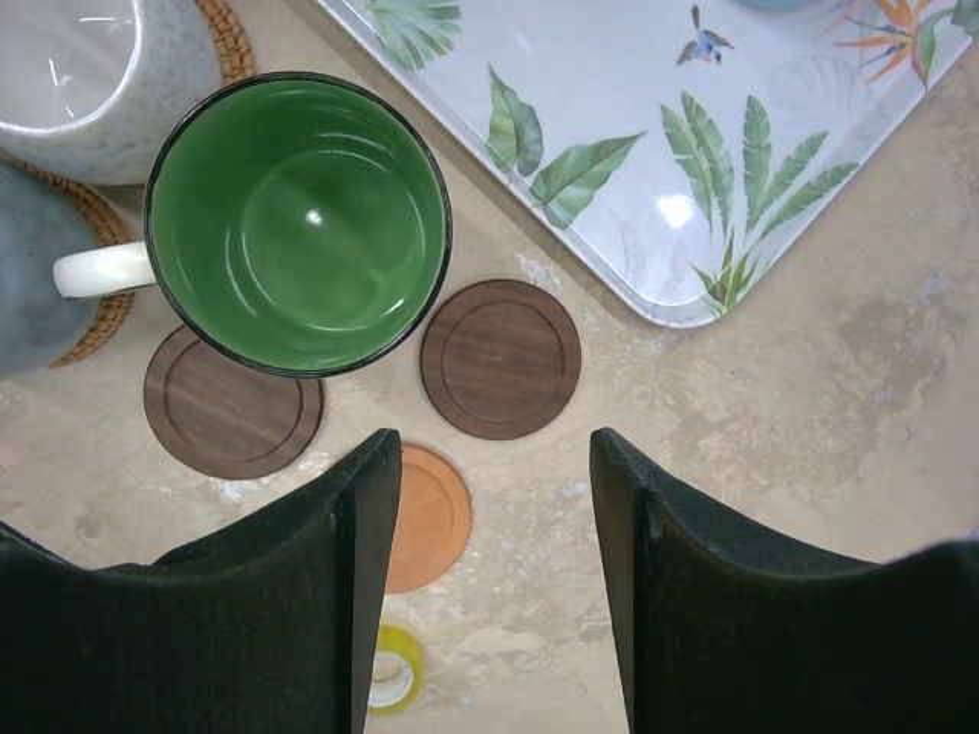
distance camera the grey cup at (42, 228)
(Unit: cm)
I'd say 23 cm.
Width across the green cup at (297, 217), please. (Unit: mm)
Maybe 100 mm.
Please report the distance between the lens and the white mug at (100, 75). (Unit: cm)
It's 27 cm away.
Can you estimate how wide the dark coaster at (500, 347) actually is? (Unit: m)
About 0.09 m.
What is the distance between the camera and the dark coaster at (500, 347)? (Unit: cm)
Somewhere near 33 cm.
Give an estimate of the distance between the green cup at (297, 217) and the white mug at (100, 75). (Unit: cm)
Best guess: 11 cm.
